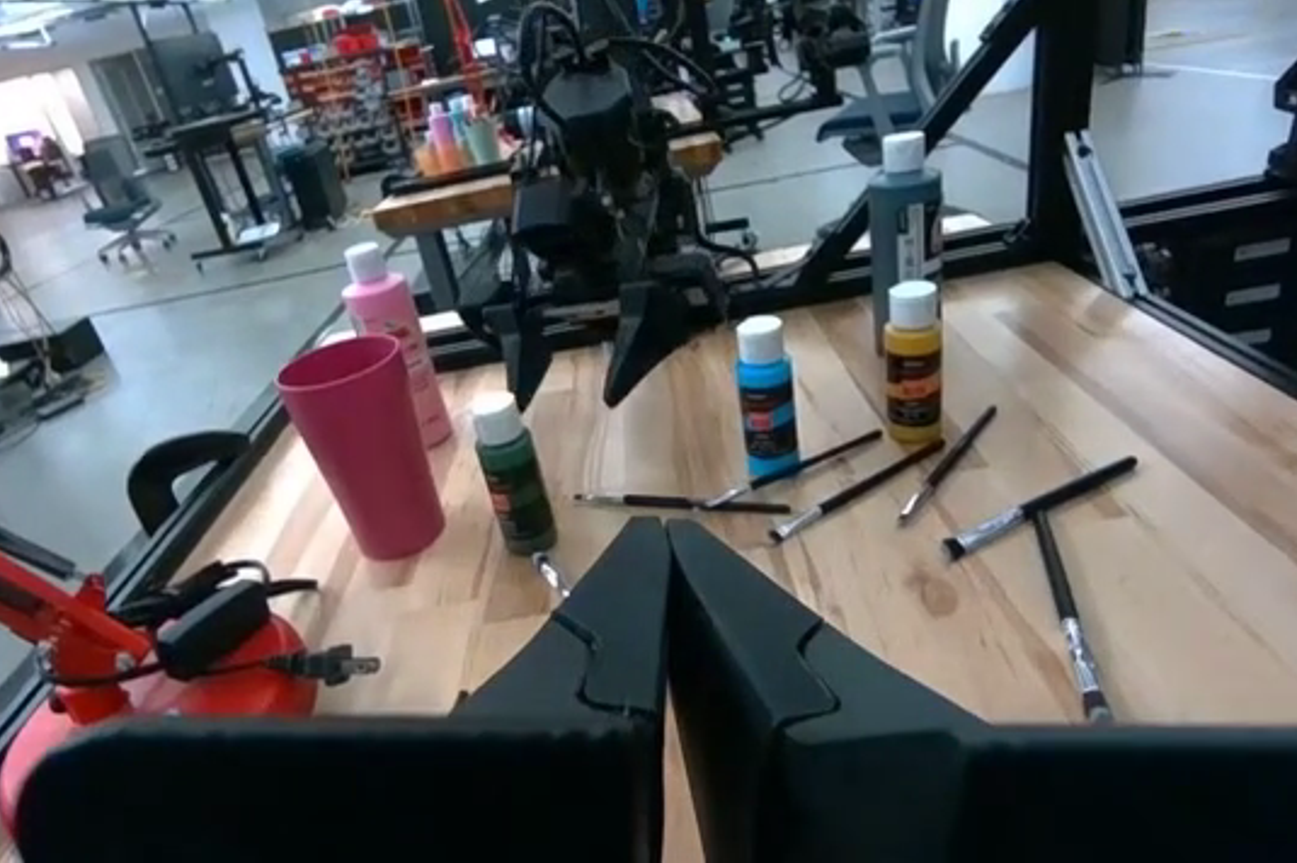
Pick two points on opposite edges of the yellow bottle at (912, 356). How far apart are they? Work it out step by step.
Real size ≈ 10.2 cm
Opposite edges: (912, 282), (912, 442)
Apparent size = 442 - 282 = 160 px
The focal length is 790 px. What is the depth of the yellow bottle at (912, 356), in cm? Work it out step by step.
Depth = focal length · real size / apparent size = 790 · 10.2 / 160 = 50.4 cm
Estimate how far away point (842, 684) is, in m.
0.063
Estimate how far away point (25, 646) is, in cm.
202.5
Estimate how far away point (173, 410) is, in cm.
327.1
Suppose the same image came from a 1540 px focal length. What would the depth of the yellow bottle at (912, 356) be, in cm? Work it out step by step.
Depth = focal length · real size / apparent size = 1540 · 10.2 / 160 = 98.2 cm
